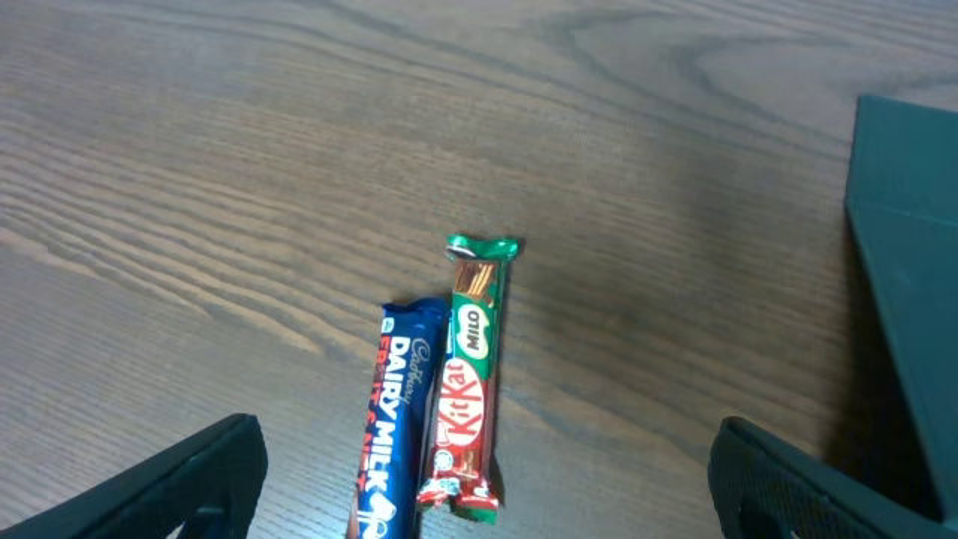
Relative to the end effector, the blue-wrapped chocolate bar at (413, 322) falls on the left.
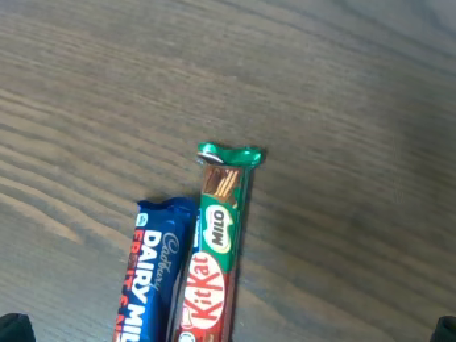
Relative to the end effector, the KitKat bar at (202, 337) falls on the left.
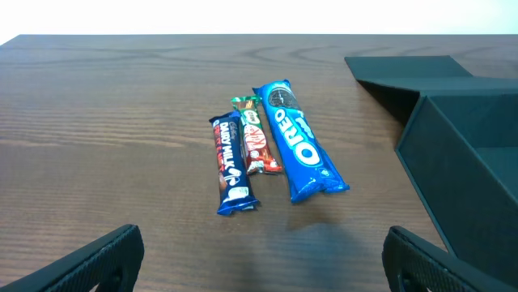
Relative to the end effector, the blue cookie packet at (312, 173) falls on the right.
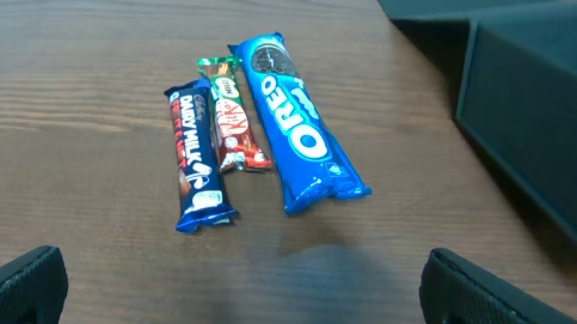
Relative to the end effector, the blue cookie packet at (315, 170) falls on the right.
